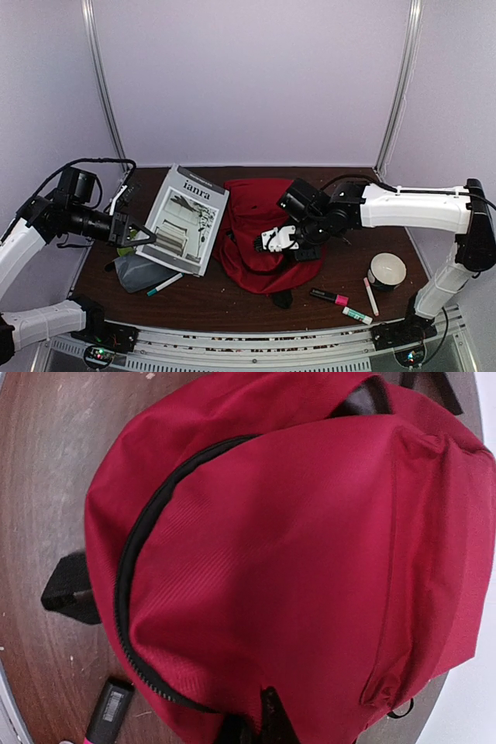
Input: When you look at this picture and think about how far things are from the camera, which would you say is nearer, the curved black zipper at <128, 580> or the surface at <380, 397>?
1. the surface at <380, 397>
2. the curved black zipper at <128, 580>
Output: 2
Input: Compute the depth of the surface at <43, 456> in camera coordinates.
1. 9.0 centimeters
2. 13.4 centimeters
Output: 2
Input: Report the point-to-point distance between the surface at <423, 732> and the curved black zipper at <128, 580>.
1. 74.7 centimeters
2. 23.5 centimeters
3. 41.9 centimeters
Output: 1
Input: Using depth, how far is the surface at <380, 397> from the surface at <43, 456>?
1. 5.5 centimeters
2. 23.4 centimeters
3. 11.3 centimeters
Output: 2
